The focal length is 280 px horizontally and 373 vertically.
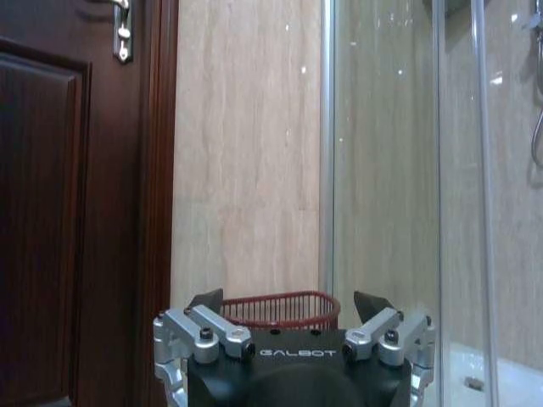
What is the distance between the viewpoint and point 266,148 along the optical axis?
2.744ft

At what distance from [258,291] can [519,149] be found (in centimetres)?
121.6

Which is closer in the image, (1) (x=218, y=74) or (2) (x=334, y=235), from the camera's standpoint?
(1) (x=218, y=74)

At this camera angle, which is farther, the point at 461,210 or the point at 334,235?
the point at 334,235

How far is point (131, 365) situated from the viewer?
735 mm

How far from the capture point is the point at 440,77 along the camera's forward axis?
0.675 metres

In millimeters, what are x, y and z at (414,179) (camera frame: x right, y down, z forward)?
(370, -55, 724)

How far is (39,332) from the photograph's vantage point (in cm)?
64.8

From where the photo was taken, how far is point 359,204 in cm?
87.6

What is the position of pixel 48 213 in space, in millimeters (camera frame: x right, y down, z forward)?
(-547, 12, 663)

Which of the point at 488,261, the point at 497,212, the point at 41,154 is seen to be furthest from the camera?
the point at 497,212

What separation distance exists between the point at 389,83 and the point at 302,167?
0.317 metres

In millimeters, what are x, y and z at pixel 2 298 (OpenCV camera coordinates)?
(-612, 156, 620)

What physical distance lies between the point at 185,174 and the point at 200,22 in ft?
1.047

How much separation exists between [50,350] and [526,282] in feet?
5.423

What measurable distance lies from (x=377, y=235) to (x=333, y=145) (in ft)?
0.911

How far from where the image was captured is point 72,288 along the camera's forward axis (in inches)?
26.81

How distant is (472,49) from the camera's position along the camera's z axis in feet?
2.069

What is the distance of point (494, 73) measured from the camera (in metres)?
1.216

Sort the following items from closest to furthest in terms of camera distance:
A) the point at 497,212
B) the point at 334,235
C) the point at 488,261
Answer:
the point at 488,261 < the point at 334,235 < the point at 497,212

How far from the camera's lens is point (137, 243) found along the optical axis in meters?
0.749

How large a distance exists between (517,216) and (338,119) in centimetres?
88.7
